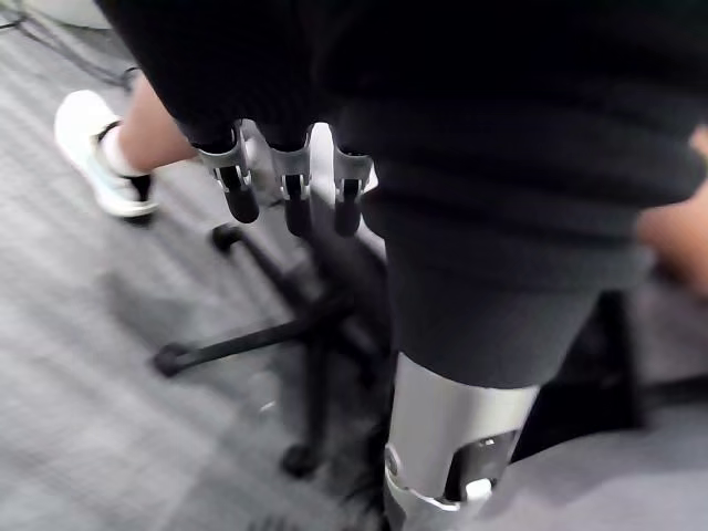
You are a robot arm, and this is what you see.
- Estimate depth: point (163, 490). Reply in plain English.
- Point (163, 490) lies at roughly 53.4 centimetres from the camera.
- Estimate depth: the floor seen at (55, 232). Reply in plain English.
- The distance from the camera to the floor seen at (55, 232) is 56.3 centimetres.
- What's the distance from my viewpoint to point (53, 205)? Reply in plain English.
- Point (53, 205) sits 57.5 centimetres from the camera.
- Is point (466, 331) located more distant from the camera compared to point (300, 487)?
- no
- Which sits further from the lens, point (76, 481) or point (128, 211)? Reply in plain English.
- Of the two, point (128, 211) and point (76, 481), the farther is point (128, 211).
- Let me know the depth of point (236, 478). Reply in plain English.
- The range from the camera to point (236, 478) is 61.1 centimetres.
